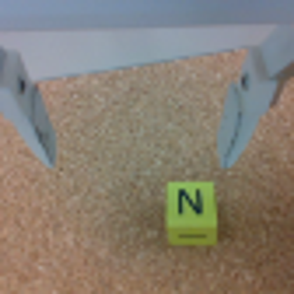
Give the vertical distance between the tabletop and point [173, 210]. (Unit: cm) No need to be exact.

Around 3 centimetres.

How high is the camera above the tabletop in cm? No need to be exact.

Around 27 centimetres.

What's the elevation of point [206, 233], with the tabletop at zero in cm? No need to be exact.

Around 2 centimetres.

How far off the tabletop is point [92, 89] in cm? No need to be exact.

Around 0 centimetres.

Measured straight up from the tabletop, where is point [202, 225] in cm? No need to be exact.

Around 3 centimetres.

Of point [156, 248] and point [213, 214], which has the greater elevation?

Point [213, 214].

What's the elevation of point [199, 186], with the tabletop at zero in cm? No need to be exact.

Around 3 centimetres.

